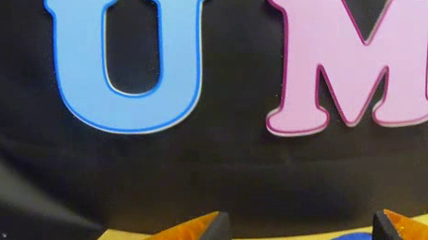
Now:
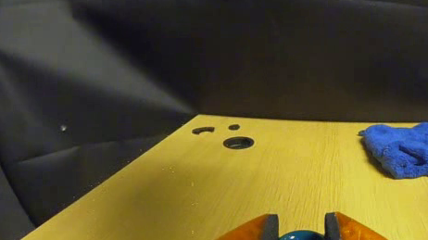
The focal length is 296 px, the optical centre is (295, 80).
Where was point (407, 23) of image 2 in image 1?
[261, 173]
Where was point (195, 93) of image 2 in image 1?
[100, 214]
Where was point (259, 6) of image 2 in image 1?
[131, 163]
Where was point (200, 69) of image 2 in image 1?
[96, 204]
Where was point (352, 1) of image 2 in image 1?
[208, 159]
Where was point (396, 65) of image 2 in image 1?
[257, 203]
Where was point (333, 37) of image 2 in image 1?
[196, 186]
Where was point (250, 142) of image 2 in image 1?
out of view
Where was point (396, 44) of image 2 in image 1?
[254, 189]
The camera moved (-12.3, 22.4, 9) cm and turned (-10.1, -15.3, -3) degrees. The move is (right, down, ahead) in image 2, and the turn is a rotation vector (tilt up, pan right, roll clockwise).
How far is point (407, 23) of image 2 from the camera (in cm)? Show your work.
Match in image 1: (261, 173)
Lens distortion: too large to triangulate
Estimated depth ≈ 49.7 cm
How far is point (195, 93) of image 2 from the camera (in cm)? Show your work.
Match in image 1: (100, 214)
Lens distortion: too large to triangulate
Estimated depth ≈ 61.0 cm
